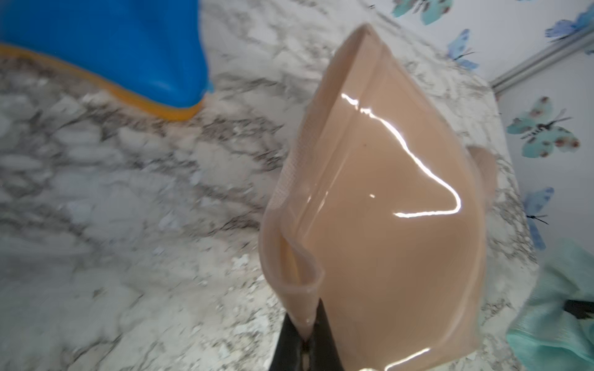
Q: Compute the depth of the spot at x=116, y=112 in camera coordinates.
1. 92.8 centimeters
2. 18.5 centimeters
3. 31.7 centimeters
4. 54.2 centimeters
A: 2
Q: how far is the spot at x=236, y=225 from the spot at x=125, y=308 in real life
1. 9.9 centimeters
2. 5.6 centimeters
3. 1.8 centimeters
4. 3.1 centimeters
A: 1
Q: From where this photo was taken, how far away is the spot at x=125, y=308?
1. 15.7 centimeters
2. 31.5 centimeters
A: 1
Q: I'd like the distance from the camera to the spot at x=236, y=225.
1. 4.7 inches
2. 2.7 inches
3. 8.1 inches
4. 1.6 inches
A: 3
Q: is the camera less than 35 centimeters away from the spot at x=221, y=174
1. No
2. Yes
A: 2
